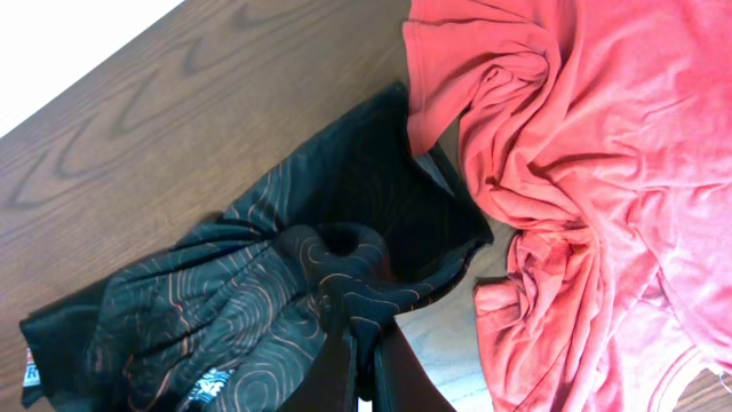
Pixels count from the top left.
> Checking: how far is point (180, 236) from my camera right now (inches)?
18.8 inches
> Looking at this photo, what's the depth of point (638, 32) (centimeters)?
37.7 centimeters
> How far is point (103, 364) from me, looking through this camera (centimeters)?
47.3 centimeters
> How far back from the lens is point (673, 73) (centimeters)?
37.0 centimeters
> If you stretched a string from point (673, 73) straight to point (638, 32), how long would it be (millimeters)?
54 millimeters
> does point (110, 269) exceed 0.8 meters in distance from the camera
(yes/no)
no
